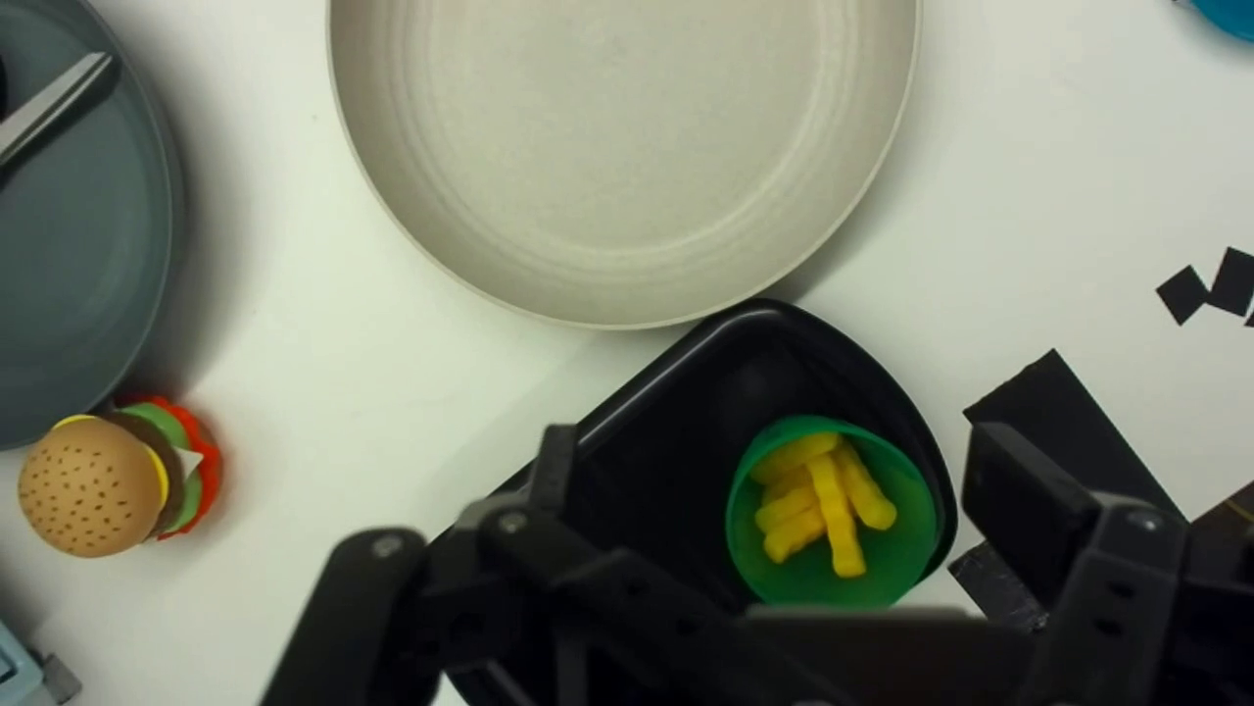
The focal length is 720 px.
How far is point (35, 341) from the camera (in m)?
0.38
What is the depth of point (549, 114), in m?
0.34
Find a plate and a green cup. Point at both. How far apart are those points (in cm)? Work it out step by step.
Plate: at (620, 150), depth: about 33.4 cm
Green cup: at (803, 581), depth: about 30.3 cm
Gap across the image: about 20.6 cm
Depth gap = 33.4 - 30.3 = 3.1 cm
Straight-line distance = sqrt(gap across the image^2 + depth gap^2) = sqrt(20.6^2 + 3.1^2) = 20.8 cm
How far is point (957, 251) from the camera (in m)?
0.33
